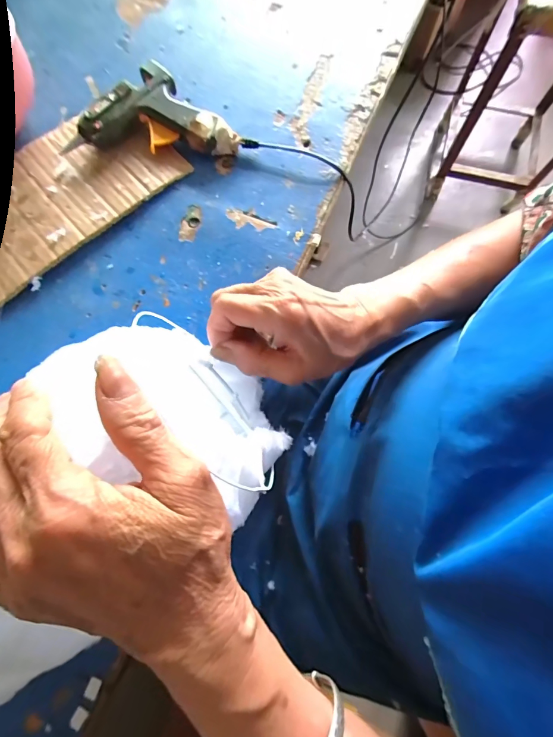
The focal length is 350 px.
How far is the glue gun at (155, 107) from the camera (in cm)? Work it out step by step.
Opposite edges: (65, 146), (237, 153)
Actual size ≈ 17.9 cm
Size in the image = √((237 − 65)² + (153 − 146)²) = 172 px
Depth = focal length × actual size / size in the image = 350 × 17.9 / 172 = 36.4 cm
